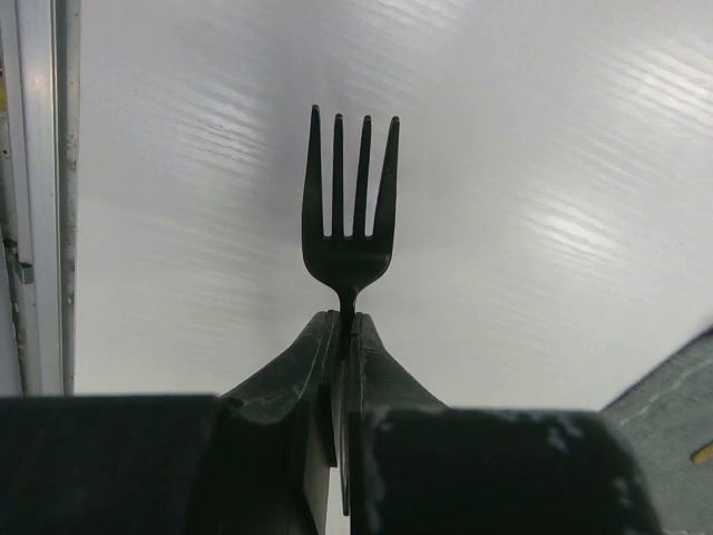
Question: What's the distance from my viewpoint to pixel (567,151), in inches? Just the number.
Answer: 5.9

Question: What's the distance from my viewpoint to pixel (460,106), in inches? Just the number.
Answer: 5.4

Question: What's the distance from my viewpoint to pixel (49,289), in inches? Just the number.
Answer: 7.4

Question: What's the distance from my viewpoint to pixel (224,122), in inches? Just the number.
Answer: 5.3

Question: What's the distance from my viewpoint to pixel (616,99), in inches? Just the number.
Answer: 5.5

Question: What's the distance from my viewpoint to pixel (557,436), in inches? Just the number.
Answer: 1.2

